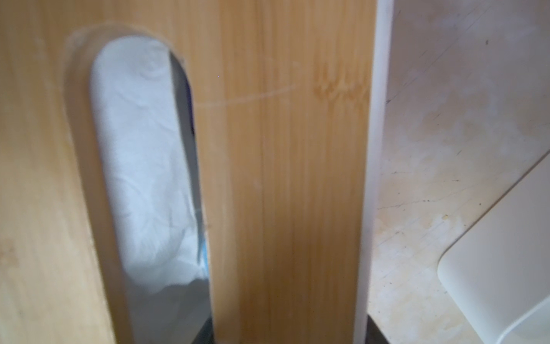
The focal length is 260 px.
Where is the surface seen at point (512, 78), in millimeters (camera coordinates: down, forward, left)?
(-48, 141, -132)

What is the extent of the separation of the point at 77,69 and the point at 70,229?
43 millimetres

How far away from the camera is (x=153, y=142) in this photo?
82mm

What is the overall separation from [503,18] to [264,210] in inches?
6.25

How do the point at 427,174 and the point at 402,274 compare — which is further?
the point at 402,274

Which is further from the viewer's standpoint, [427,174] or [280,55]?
[427,174]

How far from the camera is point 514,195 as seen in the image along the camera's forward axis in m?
0.154

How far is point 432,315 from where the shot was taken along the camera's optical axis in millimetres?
188

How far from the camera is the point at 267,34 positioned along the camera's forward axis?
67 millimetres

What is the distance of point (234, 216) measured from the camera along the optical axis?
0.074 m

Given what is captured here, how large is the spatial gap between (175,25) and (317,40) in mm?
36

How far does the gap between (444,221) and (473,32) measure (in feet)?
0.340

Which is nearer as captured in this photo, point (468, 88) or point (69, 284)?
point (69, 284)

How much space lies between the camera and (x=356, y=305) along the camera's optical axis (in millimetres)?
76

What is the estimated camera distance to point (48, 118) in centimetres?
7.4

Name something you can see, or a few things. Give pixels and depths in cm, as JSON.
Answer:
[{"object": "tissue paper", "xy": [142, 153], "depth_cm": 8.2}, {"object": "bamboo lid", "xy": [293, 162], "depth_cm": 7.1}]

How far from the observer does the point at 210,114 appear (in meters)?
0.071

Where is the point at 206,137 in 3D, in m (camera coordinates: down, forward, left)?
(-0.008, 0.071, 0.018)
